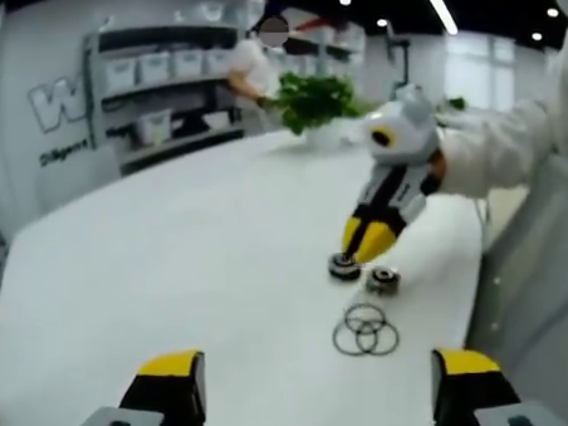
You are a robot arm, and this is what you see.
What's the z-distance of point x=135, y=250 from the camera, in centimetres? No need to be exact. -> Looks like 44 cm.
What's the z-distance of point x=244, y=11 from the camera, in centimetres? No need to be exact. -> 222 cm or so.
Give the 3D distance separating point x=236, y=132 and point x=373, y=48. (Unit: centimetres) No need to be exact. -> Around 369 cm, point to point.
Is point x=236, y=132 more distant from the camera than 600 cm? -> No
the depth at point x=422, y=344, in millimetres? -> I'd say 215 mm.
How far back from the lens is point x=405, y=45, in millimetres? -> 1781 mm, roughly.
